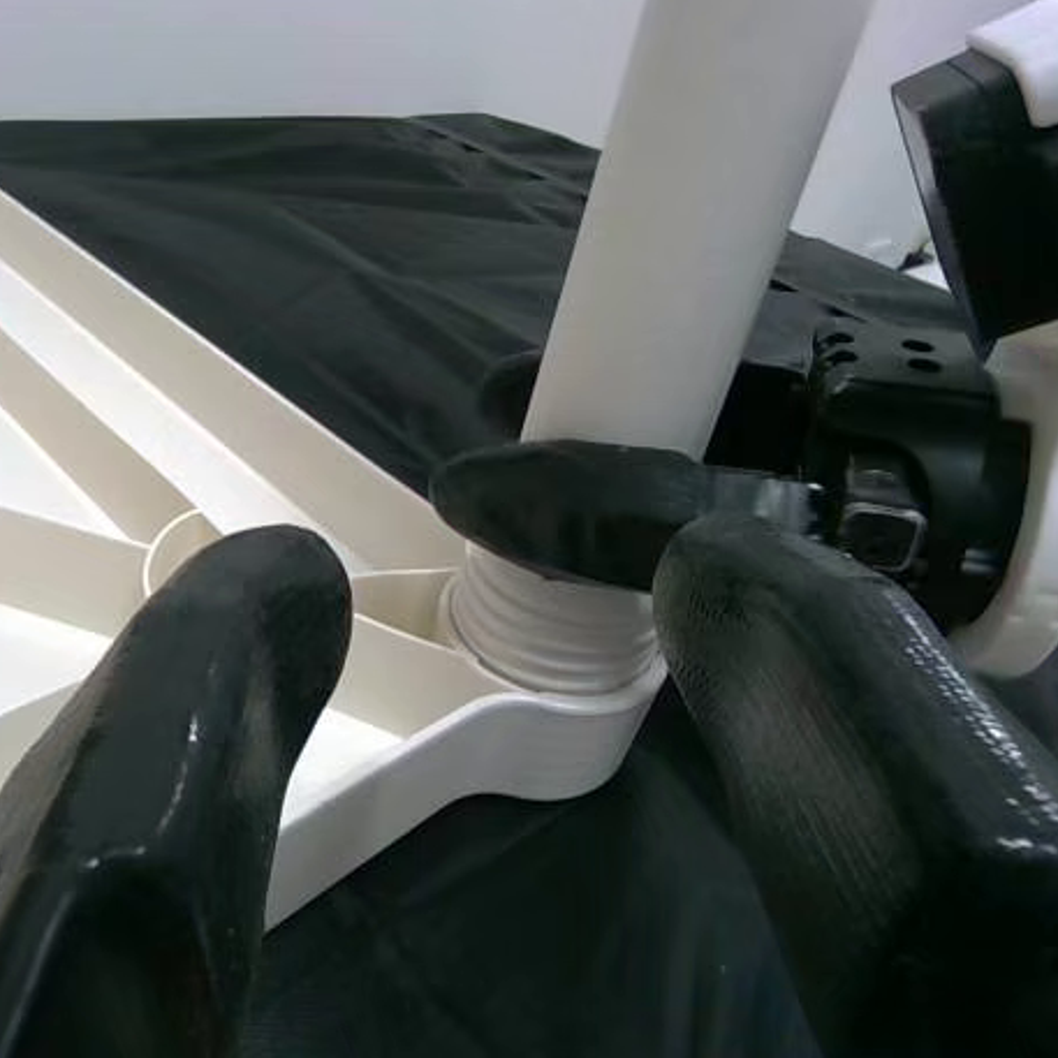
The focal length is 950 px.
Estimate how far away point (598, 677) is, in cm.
18.2
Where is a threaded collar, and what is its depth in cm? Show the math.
Position in the image: (549, 628)
Endpoints: (443, 599), (649, 662)
Apparent size = √((649 - 443)² + (662 - 599)²) = 215 px
Physical size ≈ 4.4 cm
Depth = focal length · physical size / apparent size = 950 · 4.4 / 215 = 19.4 cm
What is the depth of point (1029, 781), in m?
0.058
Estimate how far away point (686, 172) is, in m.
0.146
